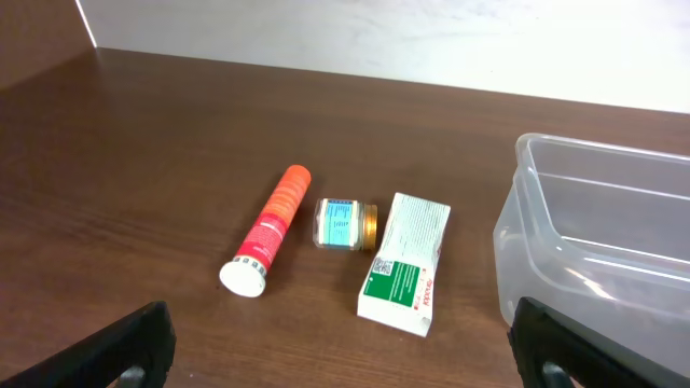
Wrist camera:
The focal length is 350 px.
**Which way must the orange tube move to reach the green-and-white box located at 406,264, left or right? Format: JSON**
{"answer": "right"}

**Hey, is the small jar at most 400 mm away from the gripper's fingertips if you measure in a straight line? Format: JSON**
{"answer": true}

